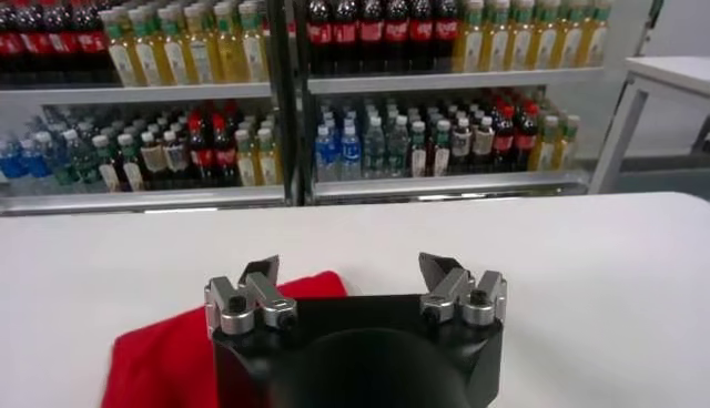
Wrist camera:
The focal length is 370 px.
far object the red cloth at x=166, y=345 vs the surface at x=11, y=235: the surface at x=11, y=235
estimated 3D distance, the red cloth at x=166, y=345 to the surface at x=477, y=167: 113.0 centimeters
closest to lens, the surface at x=541, y=183 or the surface at x=241, y=85: the surface at x=241, y=85
distance the surface at x=11, y=235 to the surface at x=213, y=68: 81.7 centimeters
sensor-to-surface at x=576, y=378 distance: 22.0 centimeters
sensor-to-surface at x=477, y=167 distance: 121.7 centimeters
the surface at x=213, y=68 depth estimate: 103.5 centimeters
the surface at x=527, y=43 depth: 104.8 centimeters
